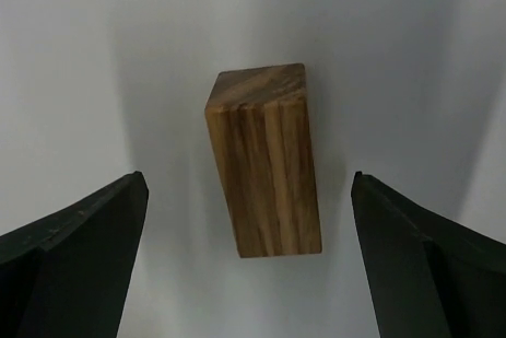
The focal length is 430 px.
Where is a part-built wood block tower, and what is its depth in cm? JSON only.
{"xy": [256, 106], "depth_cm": 11.7}
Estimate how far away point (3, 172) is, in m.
0.171
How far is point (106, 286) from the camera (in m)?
0.114
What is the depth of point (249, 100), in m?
0.121
